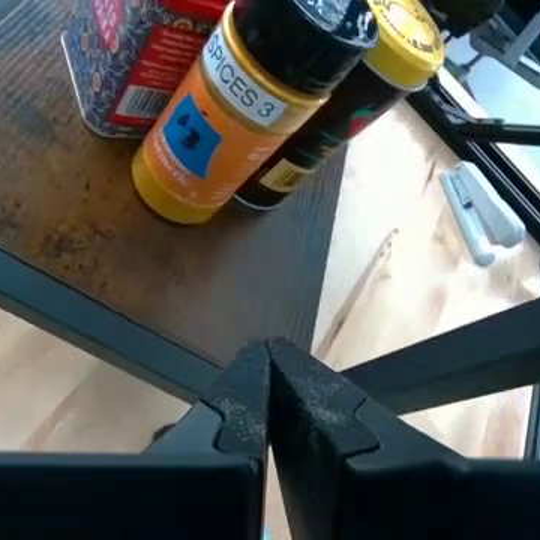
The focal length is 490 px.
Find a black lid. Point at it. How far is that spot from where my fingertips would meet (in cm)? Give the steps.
Where the fingertips would meet: at (259, 358), depth ≈ 11.0 cm
Black lid: at (306, 38), depth ≈ 15.0 cm
Forward = object depth - fingertip depth = 15.0 - 11.0 = 4.0 cm
Right of the fingertips ≈ 1.8 cm
Down from the fingertips ≈ -9.2 cm
Total distance = √(forward² + right² + down²) = √(4.0² + 1.8² + (-9.2)²) = 10.2 cm
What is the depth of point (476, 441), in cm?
44.3
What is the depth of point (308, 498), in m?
0.073
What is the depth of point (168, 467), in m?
0.035
